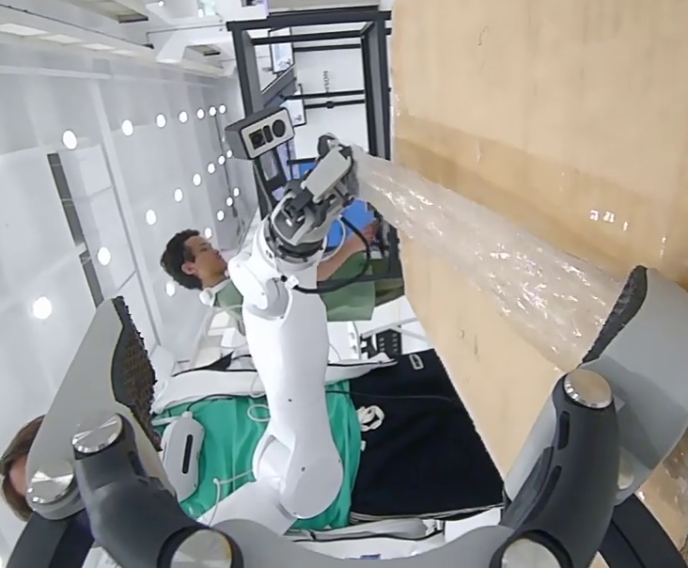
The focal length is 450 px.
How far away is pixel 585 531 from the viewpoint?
60mm

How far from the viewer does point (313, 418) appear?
2.087ft

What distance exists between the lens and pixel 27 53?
14.056 feet

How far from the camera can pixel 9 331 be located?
156.04 inches

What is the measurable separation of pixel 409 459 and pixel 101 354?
2.845ft

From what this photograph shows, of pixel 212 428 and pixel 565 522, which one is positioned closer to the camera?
pixel 565 522

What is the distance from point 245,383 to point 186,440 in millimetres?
135

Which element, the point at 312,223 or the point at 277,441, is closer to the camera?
the point at 312,223

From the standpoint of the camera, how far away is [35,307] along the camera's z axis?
4.178m

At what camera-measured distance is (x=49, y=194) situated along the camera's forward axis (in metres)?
4.416

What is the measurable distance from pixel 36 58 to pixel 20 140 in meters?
0.878

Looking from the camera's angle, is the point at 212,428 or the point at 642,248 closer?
the point at 642,248

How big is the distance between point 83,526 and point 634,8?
6.20 inches

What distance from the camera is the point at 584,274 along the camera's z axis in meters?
0.119

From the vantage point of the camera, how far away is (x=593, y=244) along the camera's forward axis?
118 mm

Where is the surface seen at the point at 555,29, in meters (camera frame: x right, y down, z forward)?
(0.063, -0.077, 0.126)

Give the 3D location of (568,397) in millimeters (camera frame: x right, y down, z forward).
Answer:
(38, 20, 75)
